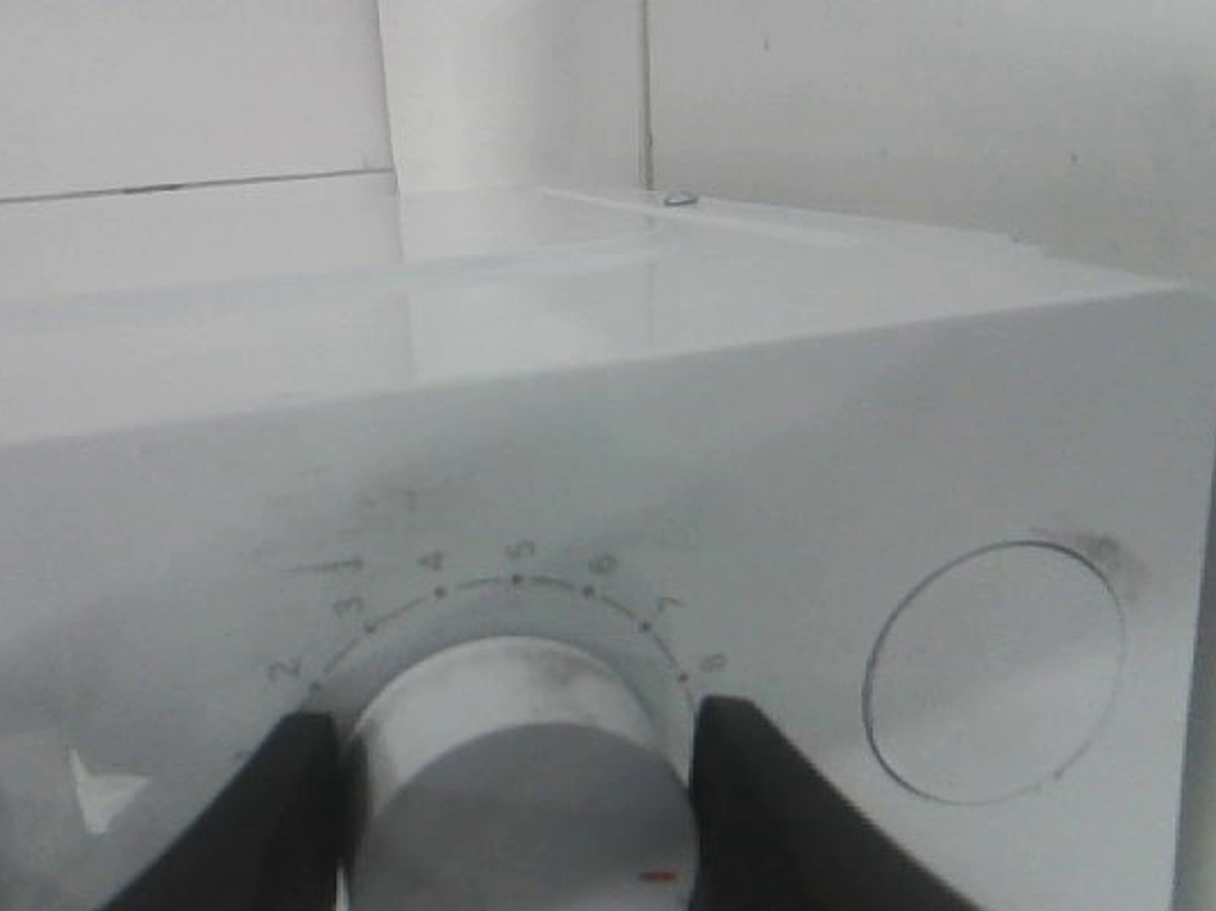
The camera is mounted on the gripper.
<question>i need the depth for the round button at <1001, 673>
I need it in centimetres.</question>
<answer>Approximately 13.9 cm.</answer>
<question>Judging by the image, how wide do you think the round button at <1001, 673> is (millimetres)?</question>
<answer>35 mm wide.</answer>
